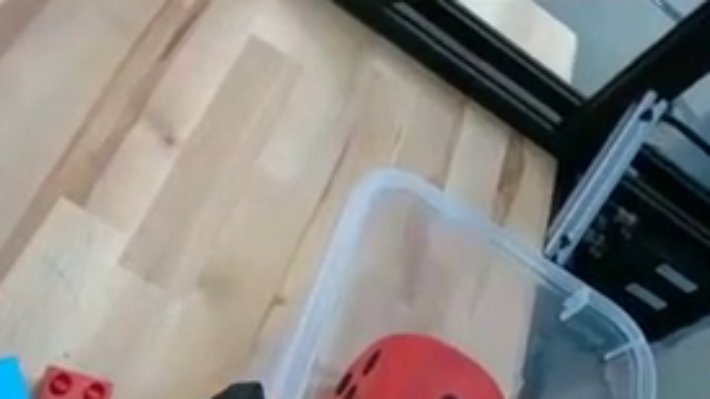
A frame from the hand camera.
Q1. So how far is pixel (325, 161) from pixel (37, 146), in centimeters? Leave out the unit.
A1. 18.7

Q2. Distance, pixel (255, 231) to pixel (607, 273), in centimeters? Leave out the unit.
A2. 41.0

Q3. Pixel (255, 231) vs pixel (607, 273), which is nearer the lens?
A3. pixel (255, 231)

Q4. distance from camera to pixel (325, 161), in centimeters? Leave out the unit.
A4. 58.4

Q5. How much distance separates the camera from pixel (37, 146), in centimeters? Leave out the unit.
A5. 48.1

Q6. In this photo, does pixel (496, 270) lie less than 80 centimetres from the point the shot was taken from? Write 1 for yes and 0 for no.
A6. 1

